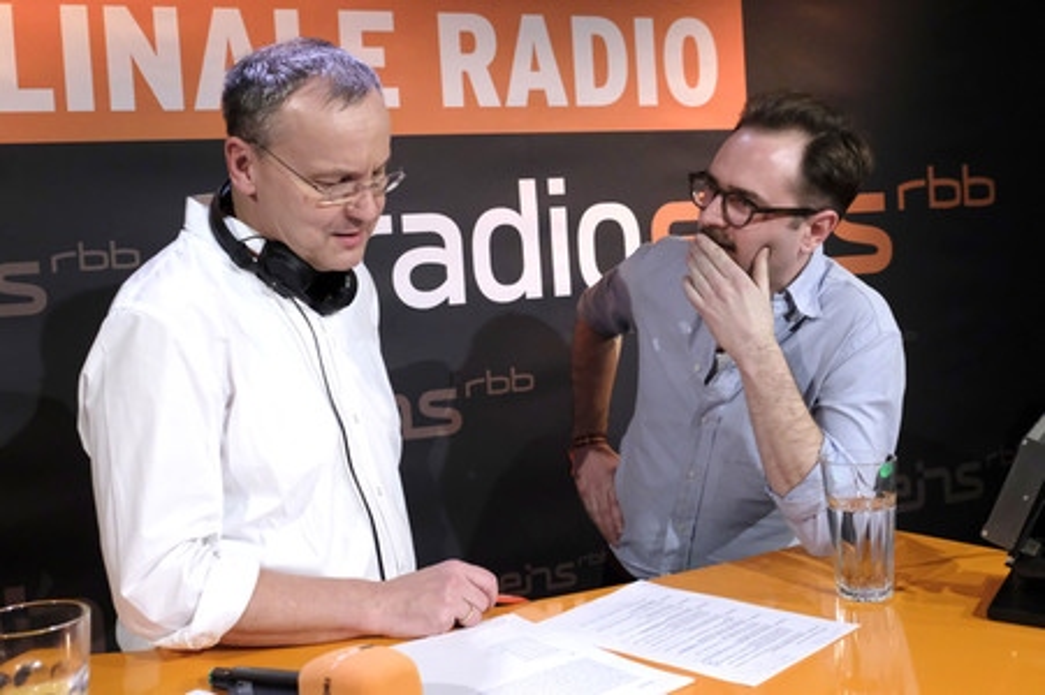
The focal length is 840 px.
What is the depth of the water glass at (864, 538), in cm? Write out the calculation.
Opposite edges: (858, 463), (866, 602)
Physical size: about 16.1 cm
Size in pixels = sqrt((866 - 858)^2 + (602 - 463)^2) = 139 px
Depth = focal length * physical size / size in pixels = 840 * 16.1 / 139 = 97.3 cm
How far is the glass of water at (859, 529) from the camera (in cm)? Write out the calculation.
Opposite edges: (858, 462), (864, 601)
Physical size: about 16.1 cm
Size in pixels = sqrt((864 - 858)^2 + (601 - 462)^2) = 139 px
Depth = focal length * physical size / size in pixels = 840 * 16.1 / 139 = 97.3 cm
